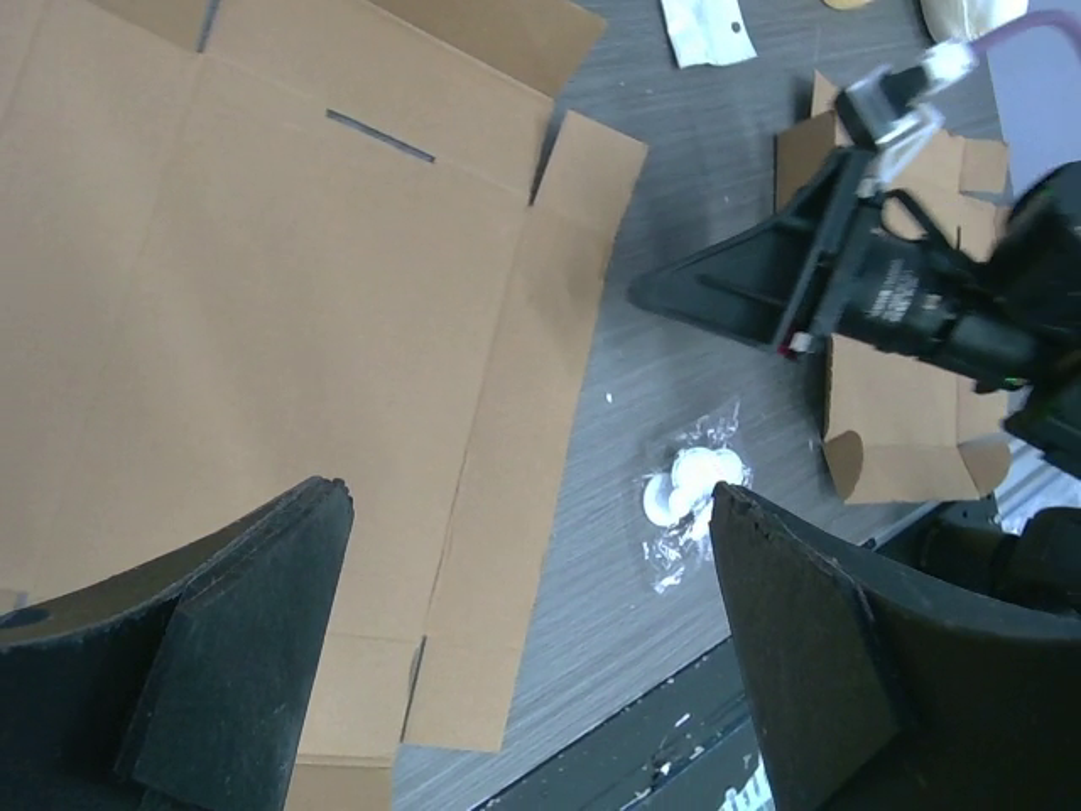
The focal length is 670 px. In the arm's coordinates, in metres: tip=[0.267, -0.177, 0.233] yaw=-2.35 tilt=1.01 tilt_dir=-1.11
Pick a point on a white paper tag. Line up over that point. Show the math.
White paper tag: at (706, 32)
Going straight down, the gripper lands at: (340, 465)
Gap right in the image ≈ 0.239 m
Gap up in the image ≈ 0.294 m
Image right, in the arm's axes = (cos(yaw), sin(yaw)) = (cos(-2.35), sin(-2.35)) = (-0.703, -0.711)
Image up, in the arm's axes = (-sin(yaw), cos(yaw)) = (0.711, -0.703)
Move = gap right × image right + gap up × image up = 0.239 × (-0.703, -0.711) + 0.294 × (0.711, -0.703) = (0.041, -0.377) m
Target = tip + move = (0.267, -0.177) + (0.041, -0.377) = (0.308, -0.554) m
Distance to move = √(0.041² + (-0.377)²) = 0.379 m
Lined up before the move (within 0.02 m)? 0.379 ≥ 0.02, so no
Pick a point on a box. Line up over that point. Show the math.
Box: at (291, 262)
Going straight down, the gripper lands at: (340, 465)
Gap right in the image ≈ -0.026 m
Gap up in the image ≈ 0.102 m
Image right, in the arm's axes = (cos(yaw), sin(yaw)) = (cos(-2.35), sin(-2.35)) = (-0.703, -0.711)
Image up, in the arm's axes = (-sin(yaw), cos(yaw)) = (0.711, -0.703)
Move = gap right × image right + gap up × image up = -0.026 × (-0.703, -0.711) + 0.102 × (0.711, -0.703) = (0.091, -0.053) m
Target = tip + move = (0.267, -0.177) + (0.091, -0.053) = (0.358, -0.230) m
Distance to move = √(0.091² + (-0.053)²) = 0.105 m
Lined up before the move (within 0.02 m)? 0.105 ≥ 0.02, so no
